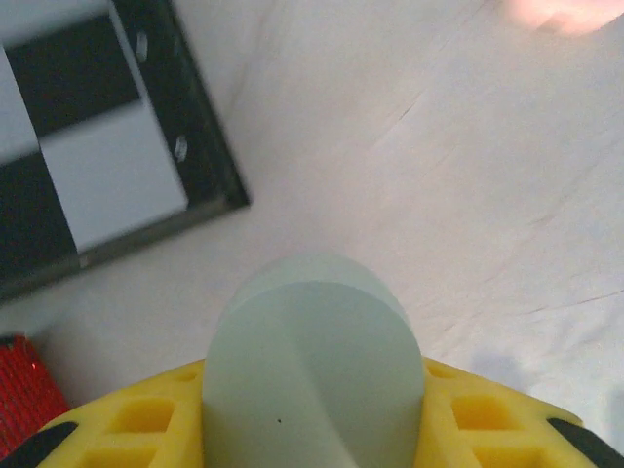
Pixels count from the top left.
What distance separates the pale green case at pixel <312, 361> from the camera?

~6.6 cm

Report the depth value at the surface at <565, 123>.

~17.6 cm

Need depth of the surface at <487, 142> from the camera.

~17.5 cm

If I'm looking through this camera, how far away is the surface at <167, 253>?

~17.1 cm

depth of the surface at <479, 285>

~17.1 cm

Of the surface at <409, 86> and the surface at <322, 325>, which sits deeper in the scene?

The surface at <409, 86>

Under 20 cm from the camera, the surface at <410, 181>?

Yes

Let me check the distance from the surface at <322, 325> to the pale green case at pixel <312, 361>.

~0.7 cm

